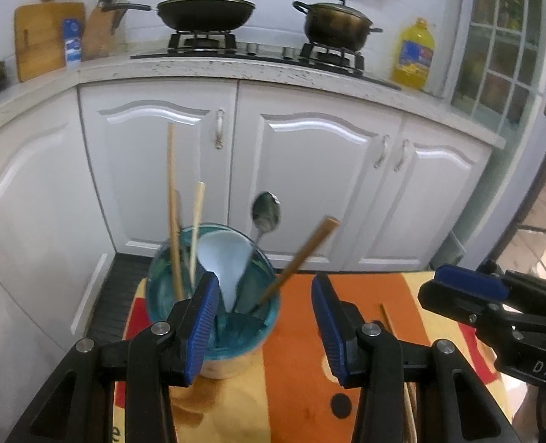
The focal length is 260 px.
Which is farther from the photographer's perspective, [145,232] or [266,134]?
[145,232]

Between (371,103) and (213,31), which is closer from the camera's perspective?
(371,103)

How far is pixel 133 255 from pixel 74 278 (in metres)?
0.359

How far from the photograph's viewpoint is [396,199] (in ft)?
2.596

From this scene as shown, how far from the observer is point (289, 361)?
29.0 cm

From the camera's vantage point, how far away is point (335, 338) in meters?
0.079

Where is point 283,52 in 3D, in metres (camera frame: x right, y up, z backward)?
(0.033, 0.451, -0.593)

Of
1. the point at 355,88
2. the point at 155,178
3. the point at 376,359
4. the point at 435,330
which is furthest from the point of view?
the point at 155,178

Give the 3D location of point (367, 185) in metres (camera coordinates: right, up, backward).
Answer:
(0.287, 0.109, -0.750)

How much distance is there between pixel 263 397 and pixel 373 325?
0.242 meters

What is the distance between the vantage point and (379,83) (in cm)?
57.6

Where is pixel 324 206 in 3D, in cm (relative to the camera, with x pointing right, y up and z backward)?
(16.0, 4.6, -79.8)

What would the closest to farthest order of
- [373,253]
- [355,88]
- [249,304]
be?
[249,304] → [355,88] → [373,253]

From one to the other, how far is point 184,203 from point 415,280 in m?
0.657

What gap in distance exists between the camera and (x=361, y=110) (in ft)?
1.957

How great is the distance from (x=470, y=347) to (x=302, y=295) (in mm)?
318

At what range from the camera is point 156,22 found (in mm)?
810

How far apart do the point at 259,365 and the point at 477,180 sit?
969 mm

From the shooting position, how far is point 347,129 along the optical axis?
63.7 centimetres

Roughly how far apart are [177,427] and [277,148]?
2.070ft

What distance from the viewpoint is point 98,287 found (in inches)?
29.93

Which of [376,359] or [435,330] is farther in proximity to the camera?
[435,330]

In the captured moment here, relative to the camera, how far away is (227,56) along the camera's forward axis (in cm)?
56.5
